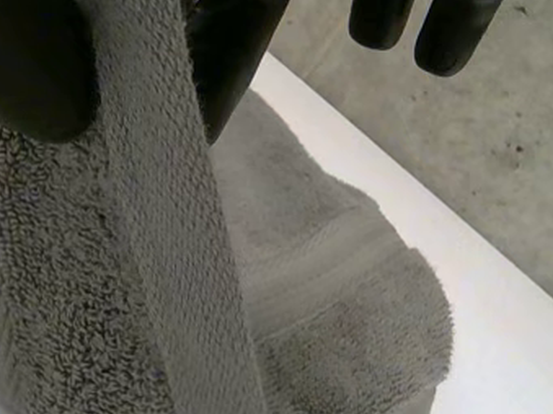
Query: Along the viewing direction, how far away is pixel x=524, y=320? Use centimeters.
Result: 48.6 centimeters
Query: Does the camera see pixel x=304, y=132 at a greater distance than pixel x=393, y=131? (yes/no)
Result: No
Query: What distance separates pixel x=459, y=111 from pixel x=304, y=132? Use centimeters.
Result: 16.1 centimeters
Query: Say the depth of pixel x=459, y=111. Use centimeters.
Result: 61.1 centimeters
Query: Would pixel x=292, y=66 be farther from the viewpoint than pixel x=478, y=246? (yes/no)
Result: Yes
Query: What's the camera depth reading for pixel x=521, y=276? Use centimeters.
Result: 57.4 centimeters
Query: In the actual world, pixel x=292, y=66 is how far from pixel x=478, y=246? Use centimeters.
Result: 26.9 centimeters
